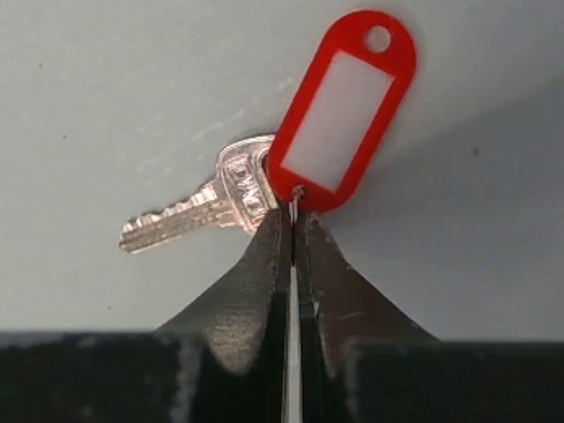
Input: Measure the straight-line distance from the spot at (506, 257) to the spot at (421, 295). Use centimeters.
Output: 2.2
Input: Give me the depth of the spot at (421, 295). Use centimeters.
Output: 15.4
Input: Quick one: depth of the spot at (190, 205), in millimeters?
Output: 162
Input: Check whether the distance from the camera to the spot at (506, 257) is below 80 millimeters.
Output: no
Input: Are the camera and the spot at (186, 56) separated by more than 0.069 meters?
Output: yes
